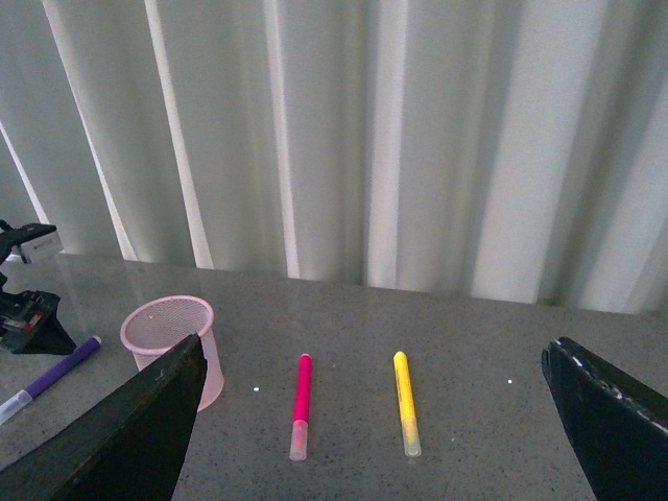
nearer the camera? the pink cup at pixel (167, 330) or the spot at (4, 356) The pink cup at pixel (167, 330).
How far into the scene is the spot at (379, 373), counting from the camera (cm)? 49.5 centimeters.
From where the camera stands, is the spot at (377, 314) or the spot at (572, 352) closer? The spot at (572, 352).
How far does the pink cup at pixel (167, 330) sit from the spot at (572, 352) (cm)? 43.3 centimeters.
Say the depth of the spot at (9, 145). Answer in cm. 65.1 centimeters.
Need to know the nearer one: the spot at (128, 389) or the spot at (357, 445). The spot at (128, 389).
